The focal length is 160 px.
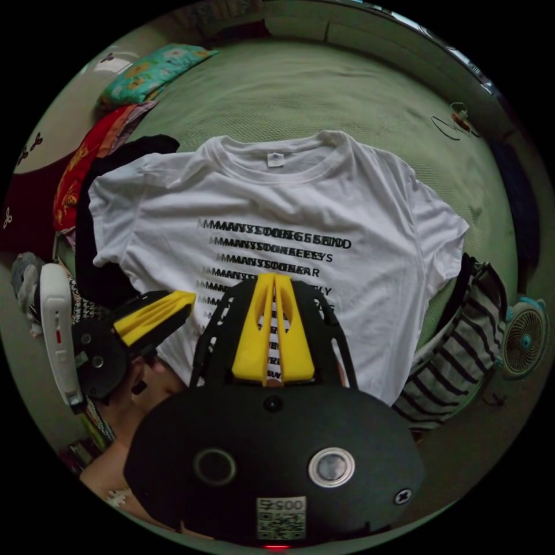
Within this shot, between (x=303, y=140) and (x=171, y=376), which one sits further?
(x=171, y=376)

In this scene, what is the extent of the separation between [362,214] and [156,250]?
1.217 feet

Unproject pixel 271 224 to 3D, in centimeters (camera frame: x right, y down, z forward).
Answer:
(-1.3, -9.2, 25.2)

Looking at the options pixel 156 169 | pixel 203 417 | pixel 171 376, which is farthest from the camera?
pixel 171 376

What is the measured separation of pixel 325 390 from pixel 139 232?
1.142 ft

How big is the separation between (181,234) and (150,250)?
0.236 feet

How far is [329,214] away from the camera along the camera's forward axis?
0.24 metres

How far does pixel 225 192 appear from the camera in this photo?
0.804ft

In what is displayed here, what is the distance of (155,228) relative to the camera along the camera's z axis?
233 millimetres

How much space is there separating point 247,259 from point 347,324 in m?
0.20

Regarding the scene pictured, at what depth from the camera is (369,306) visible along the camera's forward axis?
242 millimetres

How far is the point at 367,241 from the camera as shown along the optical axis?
236 millimetres

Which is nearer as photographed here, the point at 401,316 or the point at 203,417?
the point at 203,417

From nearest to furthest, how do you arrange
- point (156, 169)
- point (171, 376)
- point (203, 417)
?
point (203, 417) < point (156, 169) < point (171, 376)

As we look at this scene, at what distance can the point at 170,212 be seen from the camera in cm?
23.5

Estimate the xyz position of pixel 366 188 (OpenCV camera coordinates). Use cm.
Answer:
(15.4, -16.4, 23.4)

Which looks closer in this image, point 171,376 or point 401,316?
point 401,316

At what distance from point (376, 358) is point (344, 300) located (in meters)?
0.13

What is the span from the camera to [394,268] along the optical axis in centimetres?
23.7

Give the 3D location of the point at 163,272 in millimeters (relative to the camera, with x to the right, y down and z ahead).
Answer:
(-215, -17, 253)

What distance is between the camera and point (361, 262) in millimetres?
241

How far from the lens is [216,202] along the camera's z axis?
0.25 m

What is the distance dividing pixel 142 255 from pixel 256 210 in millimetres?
227
